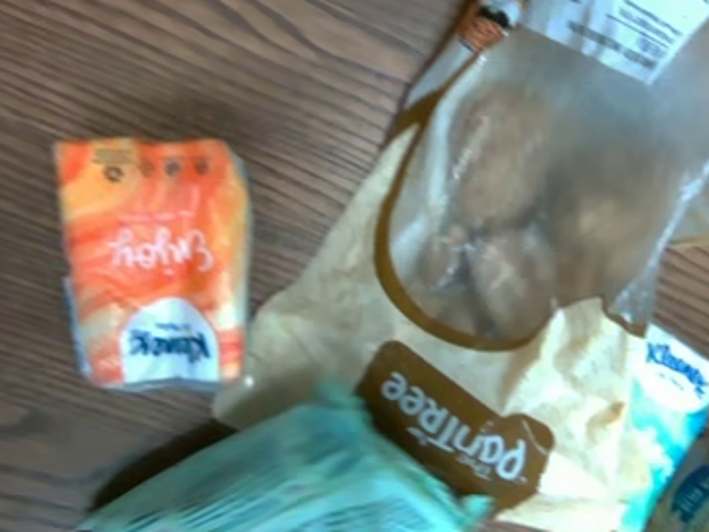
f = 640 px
The snack bag at (x=154, y=196) is the target; the vertical direction the white printed label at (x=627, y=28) needs to travel in the image is down.
In this photo, the way the white printed label must go, left or right, to reach the snack bag at (x=154, y=196) is left.
